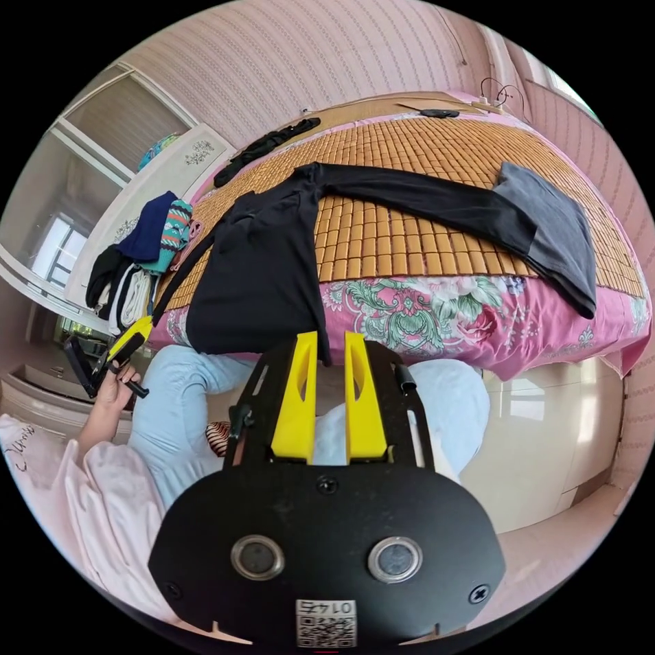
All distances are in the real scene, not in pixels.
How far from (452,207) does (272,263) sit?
1.150 feet

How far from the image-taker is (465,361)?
23.6 centimetres

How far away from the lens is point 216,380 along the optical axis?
48.7 cm

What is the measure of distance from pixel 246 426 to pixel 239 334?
0.351m

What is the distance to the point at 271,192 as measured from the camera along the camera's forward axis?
1.674 ft

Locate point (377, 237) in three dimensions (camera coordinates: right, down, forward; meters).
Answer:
(0.081, -0.146, 0.289)

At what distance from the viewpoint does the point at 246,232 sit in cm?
44.8

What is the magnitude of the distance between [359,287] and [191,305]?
449mm

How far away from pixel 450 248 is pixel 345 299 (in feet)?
0.579

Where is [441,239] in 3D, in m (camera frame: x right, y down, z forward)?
(0.172, -0.134, 0.245)

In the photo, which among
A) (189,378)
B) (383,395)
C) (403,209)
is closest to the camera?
(383,395)

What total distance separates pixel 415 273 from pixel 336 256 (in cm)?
13.1

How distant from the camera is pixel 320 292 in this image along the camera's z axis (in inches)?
11.81

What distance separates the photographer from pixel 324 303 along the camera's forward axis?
0.292 meters

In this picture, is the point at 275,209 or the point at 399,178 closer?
the point at 399,178

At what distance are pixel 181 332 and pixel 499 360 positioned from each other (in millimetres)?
724

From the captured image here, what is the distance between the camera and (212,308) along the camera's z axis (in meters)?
0.412

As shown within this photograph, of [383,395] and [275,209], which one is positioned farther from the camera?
[275,209]

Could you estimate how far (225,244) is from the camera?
47.2cm

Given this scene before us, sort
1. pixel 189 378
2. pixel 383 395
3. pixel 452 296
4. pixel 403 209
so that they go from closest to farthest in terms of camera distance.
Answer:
pixel 383 395, pixel 452 296, pixel 403 209, pixel 189 378

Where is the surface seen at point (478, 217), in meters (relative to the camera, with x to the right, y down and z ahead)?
(0.237, -0.176, 0.217)

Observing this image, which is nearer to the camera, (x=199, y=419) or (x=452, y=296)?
(x=452, y=296)

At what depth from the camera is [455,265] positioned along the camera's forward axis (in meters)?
0.225
